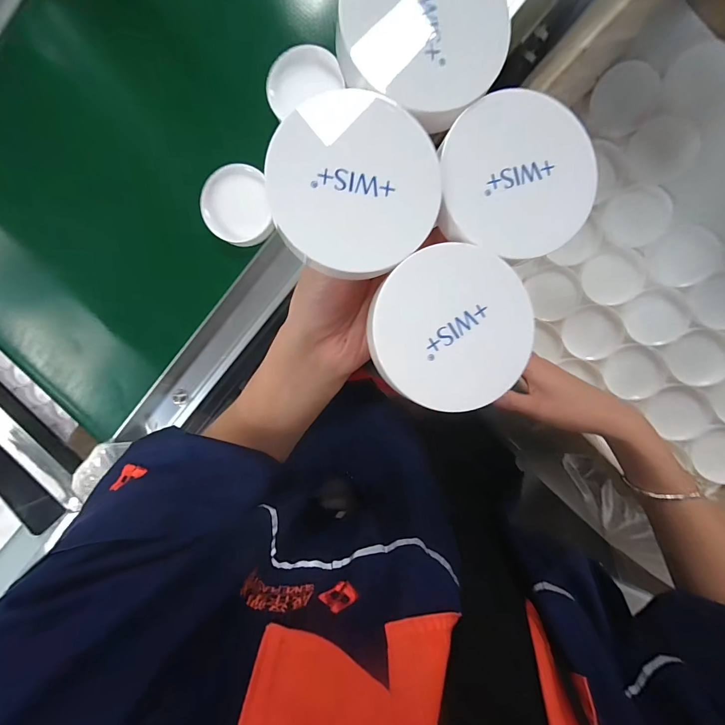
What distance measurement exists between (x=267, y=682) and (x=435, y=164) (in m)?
0.23

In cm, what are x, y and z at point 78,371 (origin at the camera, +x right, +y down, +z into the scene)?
(-33.4, 1.0, 42.5)

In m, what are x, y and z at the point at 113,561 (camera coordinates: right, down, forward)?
(-0.120, 0.096, 0.174)

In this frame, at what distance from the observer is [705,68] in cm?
42.4

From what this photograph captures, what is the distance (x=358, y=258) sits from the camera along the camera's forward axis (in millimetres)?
161

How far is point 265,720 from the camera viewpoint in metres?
0.13

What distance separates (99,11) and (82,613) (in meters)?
0.69

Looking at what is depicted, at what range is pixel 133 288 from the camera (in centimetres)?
56.3

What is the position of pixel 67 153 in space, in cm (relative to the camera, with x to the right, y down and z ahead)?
(-39.7, -28.2, 48.7)

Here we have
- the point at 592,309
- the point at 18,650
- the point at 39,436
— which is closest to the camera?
the point at 18,650

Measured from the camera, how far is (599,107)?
0.45 meters

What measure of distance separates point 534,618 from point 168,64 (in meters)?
0.82

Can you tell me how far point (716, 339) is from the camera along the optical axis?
1.578 ft

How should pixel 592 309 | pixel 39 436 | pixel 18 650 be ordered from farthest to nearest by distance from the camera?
pixel 592 309 > pixel 39 436 > pixel 18 650

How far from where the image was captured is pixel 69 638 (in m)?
0.14

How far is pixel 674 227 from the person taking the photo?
0.47m

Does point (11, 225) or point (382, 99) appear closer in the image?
point (382, 99)

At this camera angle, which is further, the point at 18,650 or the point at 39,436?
the point at 39,436

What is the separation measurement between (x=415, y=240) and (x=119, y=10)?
63.9 cm

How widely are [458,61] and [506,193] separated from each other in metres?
0.06

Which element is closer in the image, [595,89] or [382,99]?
[382,99]

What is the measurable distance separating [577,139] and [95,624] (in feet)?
0.99

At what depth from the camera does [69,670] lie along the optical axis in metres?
0.14
